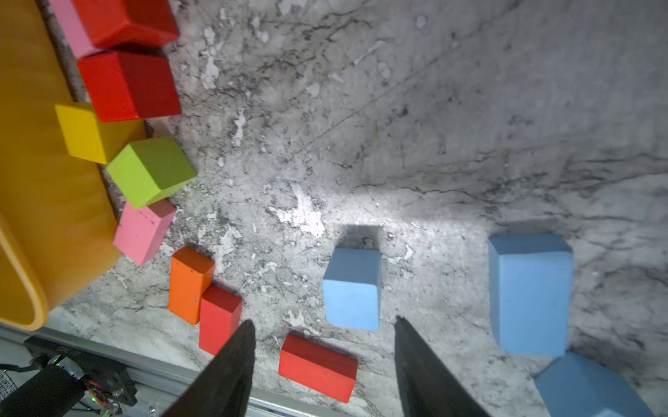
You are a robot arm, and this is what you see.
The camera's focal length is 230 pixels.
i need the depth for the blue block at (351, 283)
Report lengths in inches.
Roughly 4.8 inches from the viewpoint.
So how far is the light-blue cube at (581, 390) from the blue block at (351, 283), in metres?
Close to 0.131 metres.
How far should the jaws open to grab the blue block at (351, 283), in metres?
Around 0.030 metres across.
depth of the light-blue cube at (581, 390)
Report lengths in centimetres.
I'd say 12.2 centimetres.
